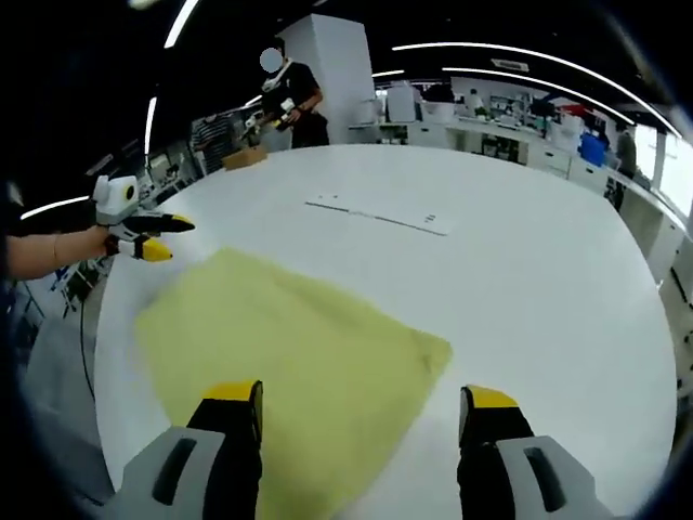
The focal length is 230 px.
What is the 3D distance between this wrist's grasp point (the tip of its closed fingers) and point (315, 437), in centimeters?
6.7

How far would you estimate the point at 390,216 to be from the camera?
1.167ft

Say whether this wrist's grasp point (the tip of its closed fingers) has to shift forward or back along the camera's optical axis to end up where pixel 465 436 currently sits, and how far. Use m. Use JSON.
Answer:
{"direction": "back", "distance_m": 0.059}

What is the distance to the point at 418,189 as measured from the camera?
430 millimetres

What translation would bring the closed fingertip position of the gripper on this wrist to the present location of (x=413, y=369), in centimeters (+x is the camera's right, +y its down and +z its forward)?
(3.2, 1.4, 3.5)

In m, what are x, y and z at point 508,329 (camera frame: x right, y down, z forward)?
(0.139, 0.047, 0.175)

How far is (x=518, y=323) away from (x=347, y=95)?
123.23 inches

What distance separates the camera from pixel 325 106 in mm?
2082

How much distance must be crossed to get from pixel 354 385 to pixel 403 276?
0.132 meters

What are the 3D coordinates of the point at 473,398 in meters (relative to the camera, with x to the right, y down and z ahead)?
(0.051, 0.052, 0.081)

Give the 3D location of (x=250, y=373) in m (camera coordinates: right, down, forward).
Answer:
(-0.090, 0.080, 0.169)

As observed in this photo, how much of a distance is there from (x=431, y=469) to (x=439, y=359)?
89 millimetres

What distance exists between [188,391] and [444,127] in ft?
7.949

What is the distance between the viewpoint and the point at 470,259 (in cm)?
25.3

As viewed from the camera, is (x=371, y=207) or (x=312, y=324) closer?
(x=312, y=324)

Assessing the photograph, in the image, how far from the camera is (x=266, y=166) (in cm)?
92.6

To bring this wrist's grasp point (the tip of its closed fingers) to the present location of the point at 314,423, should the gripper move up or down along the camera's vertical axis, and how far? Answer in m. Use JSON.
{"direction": "down", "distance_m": 0.046}

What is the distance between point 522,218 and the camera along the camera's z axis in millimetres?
312

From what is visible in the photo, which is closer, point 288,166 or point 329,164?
point 329,164

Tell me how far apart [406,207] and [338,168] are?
36.3cm

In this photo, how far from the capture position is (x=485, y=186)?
0.421 meters

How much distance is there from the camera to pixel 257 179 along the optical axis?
73.6cm

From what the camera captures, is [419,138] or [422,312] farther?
[419,138]

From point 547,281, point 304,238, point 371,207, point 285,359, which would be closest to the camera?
point 285,359

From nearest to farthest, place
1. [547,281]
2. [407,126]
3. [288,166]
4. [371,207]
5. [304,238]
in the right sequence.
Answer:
[547,281] → [304,238] → [371,207] → [288,166] → [407,126]

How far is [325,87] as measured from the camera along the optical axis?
77.82 inches

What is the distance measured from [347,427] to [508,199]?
468 mm
